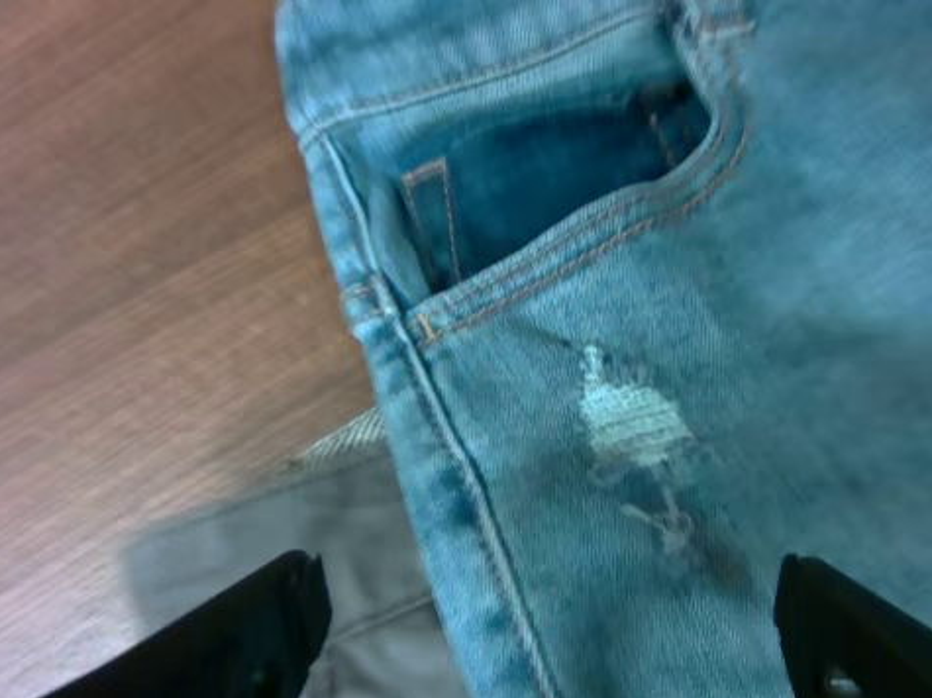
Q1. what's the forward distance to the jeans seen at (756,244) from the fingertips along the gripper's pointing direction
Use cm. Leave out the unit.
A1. 5.3

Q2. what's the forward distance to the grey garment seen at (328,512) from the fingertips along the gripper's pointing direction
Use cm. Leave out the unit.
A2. 4.1

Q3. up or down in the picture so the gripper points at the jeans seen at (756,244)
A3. up

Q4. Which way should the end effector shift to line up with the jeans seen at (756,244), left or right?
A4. right

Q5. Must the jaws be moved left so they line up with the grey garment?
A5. yes

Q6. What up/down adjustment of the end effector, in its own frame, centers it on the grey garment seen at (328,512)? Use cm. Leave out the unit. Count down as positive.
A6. 2.0

